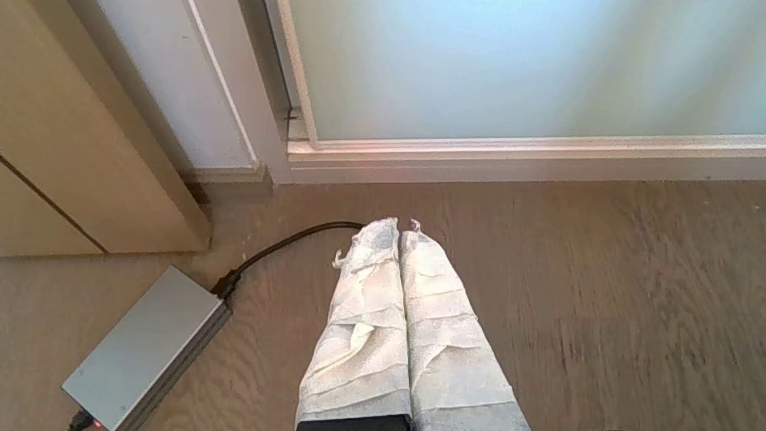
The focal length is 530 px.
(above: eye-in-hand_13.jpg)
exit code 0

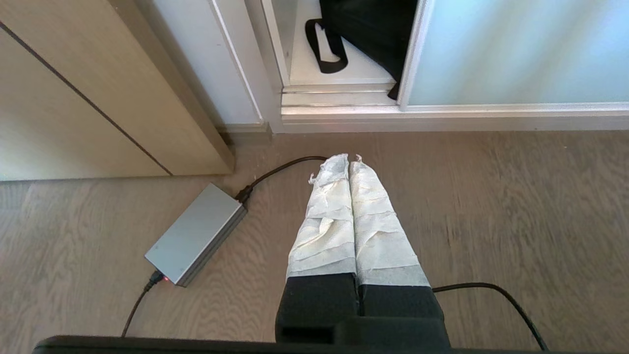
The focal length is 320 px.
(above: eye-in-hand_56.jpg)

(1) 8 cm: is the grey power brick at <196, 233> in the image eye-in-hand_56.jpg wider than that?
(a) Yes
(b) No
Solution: (a)
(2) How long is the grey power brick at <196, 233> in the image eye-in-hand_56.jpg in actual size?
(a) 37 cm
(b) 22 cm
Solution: (b)
